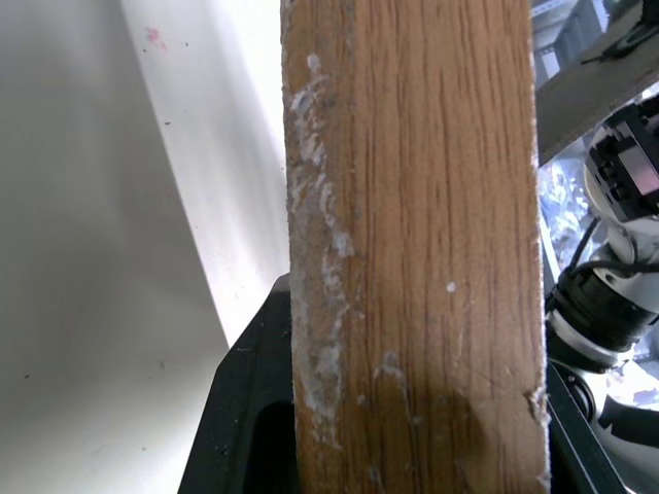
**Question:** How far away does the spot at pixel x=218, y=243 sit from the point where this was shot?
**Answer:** Maybe 17.8 centimeters.

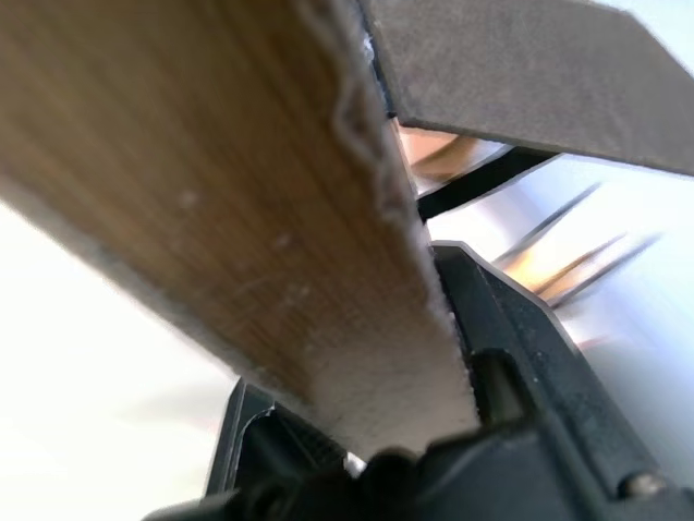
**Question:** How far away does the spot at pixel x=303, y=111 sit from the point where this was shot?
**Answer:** Maybe 3.3 centimeters.

